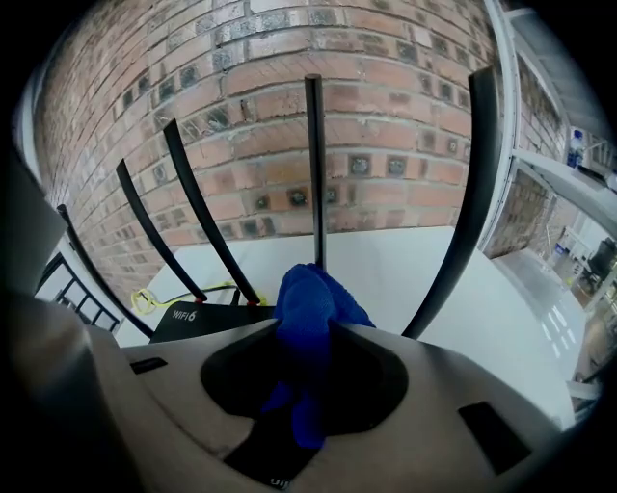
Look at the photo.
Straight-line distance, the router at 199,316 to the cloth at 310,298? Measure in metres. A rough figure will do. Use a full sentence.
The router at 199,316 and the cloth at 310,298 sit about 0.15 m from each other.
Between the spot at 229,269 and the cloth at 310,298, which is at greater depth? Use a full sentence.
Given the spot at 229,269 and the cloth at 310,298, the farther one from the lens is the spot at 229,269.
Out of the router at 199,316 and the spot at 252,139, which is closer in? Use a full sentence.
Looking at the router at 199,316 and the spot at 252,139, what sits nearer the lens is the router at 199,316.
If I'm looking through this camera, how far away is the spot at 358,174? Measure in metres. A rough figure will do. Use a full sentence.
Looking through the camera, the spot at 358,174 is about 0.27 m away.
